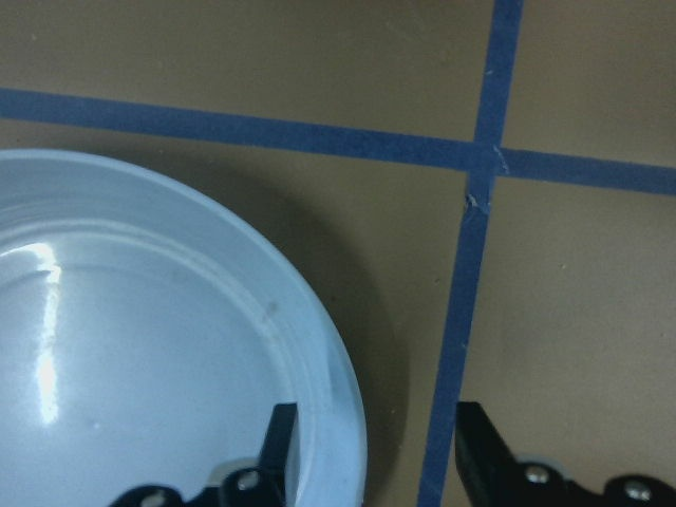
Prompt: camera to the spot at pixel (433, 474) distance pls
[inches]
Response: The spot at pixel (433, 474) appears at a camera distance of 7.6 inches.

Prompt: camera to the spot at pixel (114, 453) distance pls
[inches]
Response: The spot at pixel (114, 453) appears at a camera distance of 7.3 inches.

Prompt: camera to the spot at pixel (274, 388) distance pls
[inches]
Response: The spot at pixel (274, 388) appears at a camera distance of 7.1 inches.

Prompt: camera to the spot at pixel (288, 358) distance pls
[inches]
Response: The spot at pixel (288, 358) appears at a camera distance of 7.0 inches.

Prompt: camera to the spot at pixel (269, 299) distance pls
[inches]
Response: The spot at pixel (269, 299) appears at a camera distance of 6.7 inches.

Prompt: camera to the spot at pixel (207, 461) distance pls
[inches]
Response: The spot at pixel (207, 461) appears at a camera distance of 7.3 inches.

